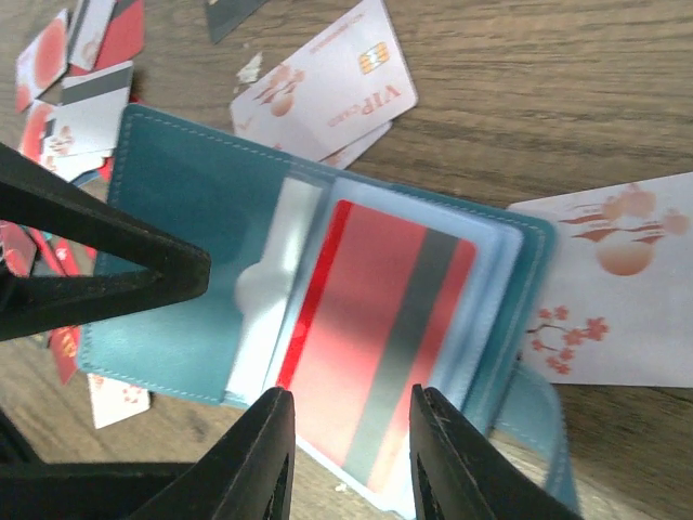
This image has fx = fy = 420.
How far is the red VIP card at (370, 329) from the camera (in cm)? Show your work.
True size ≈ 8.4 cm
Edges: (326, 455), (409, 222)
Apparent size = √((409 - 326)² + (455 - 222)²) = 247 px
Distance from the camera = focal length × true size / apparent size = 420 × 8.4 / 247 = 14.3 cm
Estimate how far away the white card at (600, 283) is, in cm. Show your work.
True size ≈ 5.4 cm
Edges: (600, 189), (600, 384)
Apparent size = 384 - 189 = 195 px
Distance from the camera = focal length × true size / apparent size = 420 × 5.4 / 195 = 11.6 cm
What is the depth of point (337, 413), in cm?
14.2
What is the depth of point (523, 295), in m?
0.12
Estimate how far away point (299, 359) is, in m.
0.15
